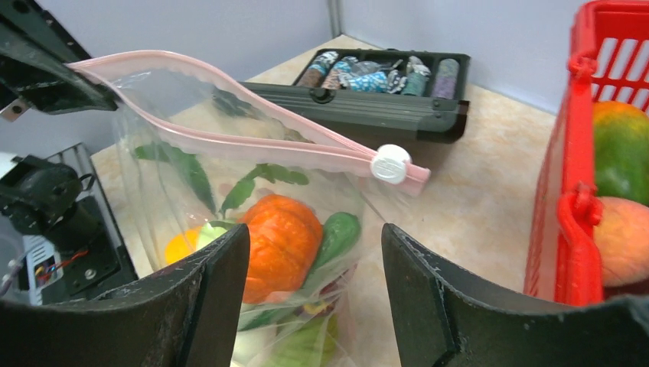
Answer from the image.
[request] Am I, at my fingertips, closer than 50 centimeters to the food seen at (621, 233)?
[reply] Yes
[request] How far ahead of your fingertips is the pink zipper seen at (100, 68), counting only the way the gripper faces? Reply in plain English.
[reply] Counting only the direction the gripper points, the pink zipper seen at (100, 68) is ahead of the jaw tips by 11.7 centimeters.
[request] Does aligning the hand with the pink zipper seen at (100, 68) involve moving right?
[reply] No
